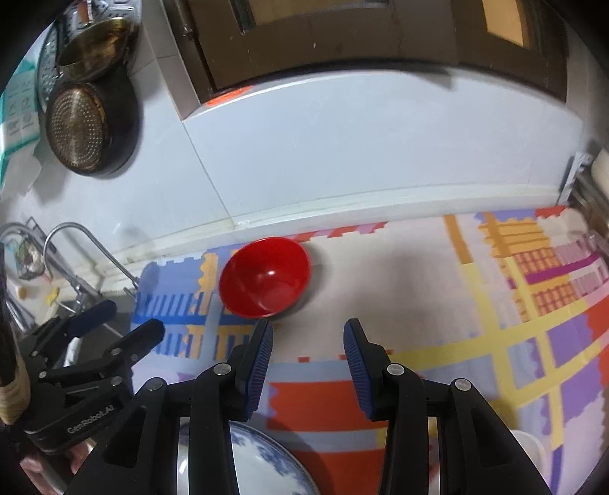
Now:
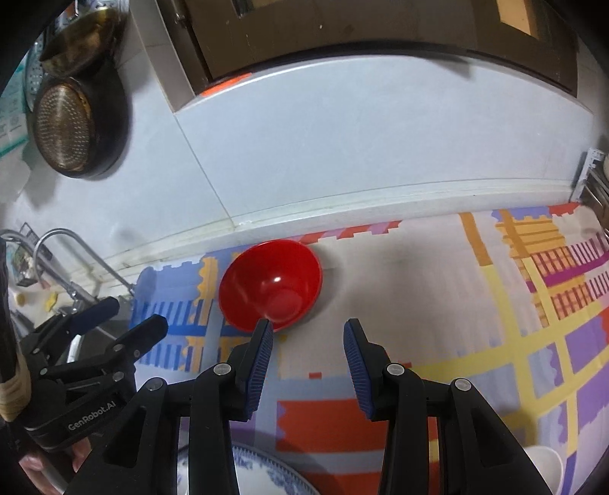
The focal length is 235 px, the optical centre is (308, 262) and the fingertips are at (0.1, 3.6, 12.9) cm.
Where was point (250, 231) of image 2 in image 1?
[248, 230]
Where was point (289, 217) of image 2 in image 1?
[284, 217]
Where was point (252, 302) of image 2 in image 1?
[248, 293]
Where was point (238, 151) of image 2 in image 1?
[239, 157]
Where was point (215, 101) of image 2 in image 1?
[219, 110]
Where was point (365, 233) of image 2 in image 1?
[353, 233]
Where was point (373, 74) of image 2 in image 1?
[361, 89]
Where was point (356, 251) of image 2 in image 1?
[344, 249]
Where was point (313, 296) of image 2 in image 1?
[303, 288]
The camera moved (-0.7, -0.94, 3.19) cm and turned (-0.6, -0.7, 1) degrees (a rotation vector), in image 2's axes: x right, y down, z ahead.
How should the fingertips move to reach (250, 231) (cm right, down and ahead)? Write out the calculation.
Match in image 1: (248, 230)
Lens distortion: small
With the camera's turn undone = (248, 230) rotated by (0.6, 0.7, -1) degrees = (250, 229)
Shift in y = 229 - 231 = -2 px, too small to triangulate
Depth by eye ~ 35.4 cm
Right of the camera ~ -9.0 cm
Down from the camera ~ -4.7 cm
From the fingertips = (right, down, depth) - fingertips = (-9.0, -4.7, 35.4) - (0.1, 3.6, 12.9) = (-9.1, -8.3, 22.5) cm
Would the fingertips close on that exact spot? no
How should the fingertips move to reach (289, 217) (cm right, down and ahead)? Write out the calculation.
Match in image 1: (284, 217)
Lens distortion: small
With the camera's turn undone = (284, 217) rotated by (0.6, 0.7, -1) degrees = (286, 215)
Shift in x = 286 - 289 = -3 px, too small to triangulate
Depth by eye ~ 34.3 cm
Right of the camera = (x - centre x) * depth / focal length = (289 - 308) * 34.3 / 235 = -2.8 cm
Down from the camera = (y - centre y) * depth / focal length = (217 - 262) * 34.3 / 235 = -6.6 cm
From the fingertips = (right, down, depth) - fingertips = (-2.8, -6.6, 34.3) - (0.1, 3.6, 12.9) = (-2.9, -10.2, 21.4) cm
Would the fingertips close on that exact spot? no
